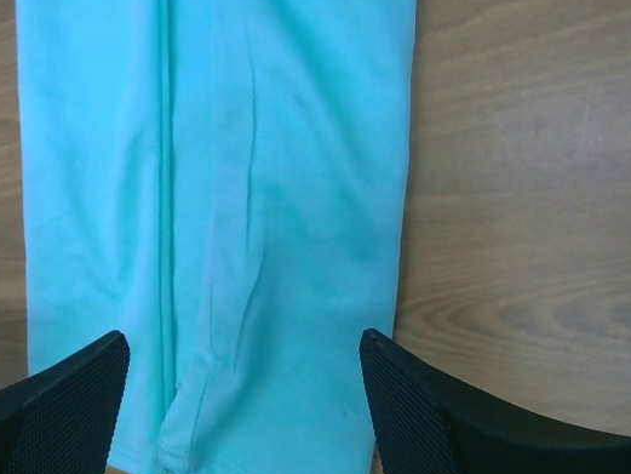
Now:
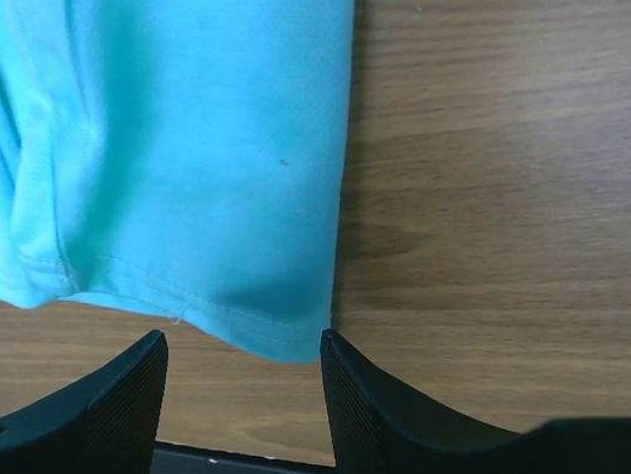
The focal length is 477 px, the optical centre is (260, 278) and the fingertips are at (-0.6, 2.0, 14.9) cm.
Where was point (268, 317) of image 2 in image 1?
out of view
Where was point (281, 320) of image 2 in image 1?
out of view
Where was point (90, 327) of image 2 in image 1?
out of view
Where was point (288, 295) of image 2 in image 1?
out of view
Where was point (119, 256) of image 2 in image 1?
[222, 453]
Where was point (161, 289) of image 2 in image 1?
out of view
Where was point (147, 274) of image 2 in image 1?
[239, 468]
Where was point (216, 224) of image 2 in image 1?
[293, 442]
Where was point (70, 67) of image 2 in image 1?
[234, 346]
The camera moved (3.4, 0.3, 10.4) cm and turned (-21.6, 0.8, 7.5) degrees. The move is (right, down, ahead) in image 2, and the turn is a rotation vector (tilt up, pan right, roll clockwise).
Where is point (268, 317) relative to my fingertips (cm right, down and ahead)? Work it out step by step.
Match in image 1: out of view, so can't triangulate
Depth ~ 16.0 cm
Right of the camera = (x - centre x) * depth / focal length = (268 - 260) * 16.0 / 477 = 0.3 cm
Down from the camera = (y - centre y) * depth / focal length = (317 - 278) * 16.0 / 477 = 1.3 cm
From the fingertips = (right, down, depth) - fingertips = (0.3, 1.3, 16.0) - (-0.6, 2.0, 14.9) = (0.9, -0.7, 1.1) cm
Would closing now pinch that exact spot? maybe
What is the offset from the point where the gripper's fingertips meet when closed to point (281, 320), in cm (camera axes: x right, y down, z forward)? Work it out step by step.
Match in image 1: out of view, so can't triangulate
Depth ~ 15.9 cm
Right of the camera = (x - centre x) * depth / focal length = (281 - 260) * 15.9 / 477 = 0.7 cm
Down from the camera = (y - centre y) * depth / focal length = (320 - 278) * 15.9 / 477 = 1.4 cm
From the fingertips = (right, down, depth) - fingertips = (0.7, 1.4, 15.9) - (-0.6, 2.0, 14.9) = (1.3, -0.6, 1.0) cm
Would closing now pinch that exact spot? maybe
